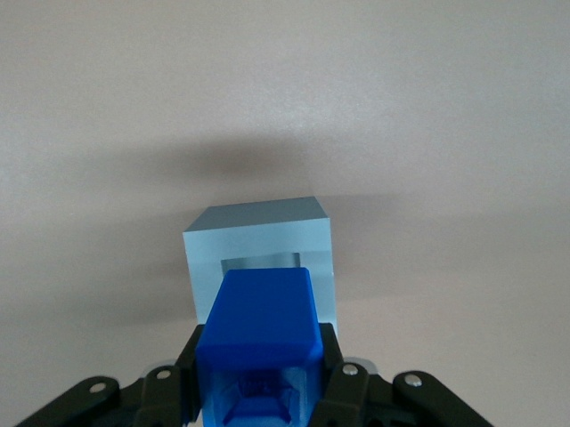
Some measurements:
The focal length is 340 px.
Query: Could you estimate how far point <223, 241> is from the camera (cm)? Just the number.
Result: 21.0
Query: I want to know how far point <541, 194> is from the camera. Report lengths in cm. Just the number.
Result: 29.1
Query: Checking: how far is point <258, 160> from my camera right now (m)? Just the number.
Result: 0.278
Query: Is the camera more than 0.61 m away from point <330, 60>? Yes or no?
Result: no
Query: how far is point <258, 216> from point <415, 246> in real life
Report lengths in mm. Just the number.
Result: 148
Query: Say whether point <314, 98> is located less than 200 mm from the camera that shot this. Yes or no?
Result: no
